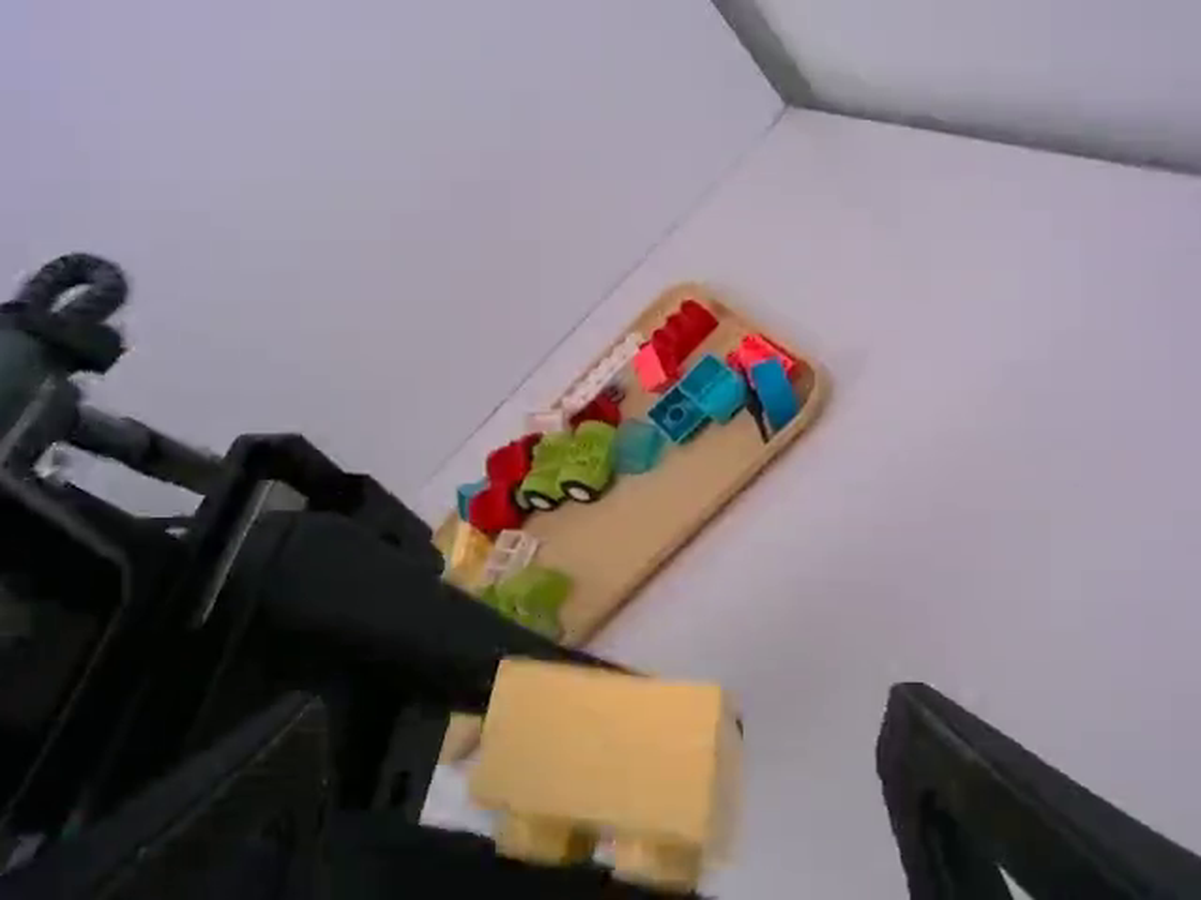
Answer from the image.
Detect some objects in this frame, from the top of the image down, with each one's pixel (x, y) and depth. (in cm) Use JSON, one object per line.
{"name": "red toy block", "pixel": [689, 325], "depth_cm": 58.3}
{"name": "red toy block", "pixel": [753, 349], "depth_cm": 50.9}
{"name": "red toy block", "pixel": [655, 372], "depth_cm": 55.1}
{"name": "white toy block", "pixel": [601, 375], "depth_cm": 65.9}
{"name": "blue toy block", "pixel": [770, 383], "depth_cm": 44.9}
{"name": "blue toy block", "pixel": [712, 385], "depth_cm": 50.4}
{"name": "red toy block", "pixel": [605, 409], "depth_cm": 60.1}
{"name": "blue toy block", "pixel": [676, 415], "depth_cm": 52.2}
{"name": "white toy block", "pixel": [545, 422], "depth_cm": 65.7}
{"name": "blue toy block", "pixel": [638, 445], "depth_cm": 54.0}
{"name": "red toy block", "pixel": [509, 464], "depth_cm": 64.4}
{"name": "green toy car", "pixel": [588, 469], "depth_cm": 55.4}
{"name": "green toy car", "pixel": [539, 490], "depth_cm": 58.8}
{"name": "red toy block", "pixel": [494, 510], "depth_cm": 62.0}
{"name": "wooden tray", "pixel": [610, 546], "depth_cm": 51.6}
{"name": "white toy block", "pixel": [513, 550], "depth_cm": 59.2}

